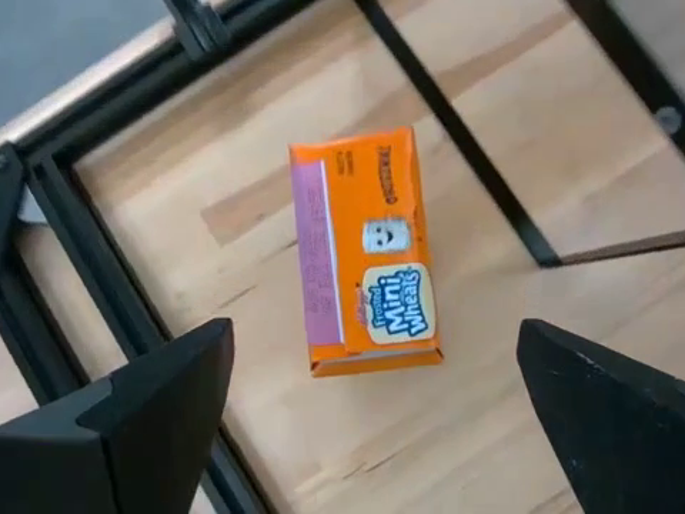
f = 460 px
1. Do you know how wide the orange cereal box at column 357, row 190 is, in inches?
1.5
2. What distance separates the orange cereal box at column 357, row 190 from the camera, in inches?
5.5
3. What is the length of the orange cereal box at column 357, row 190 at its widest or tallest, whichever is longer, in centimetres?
7.1
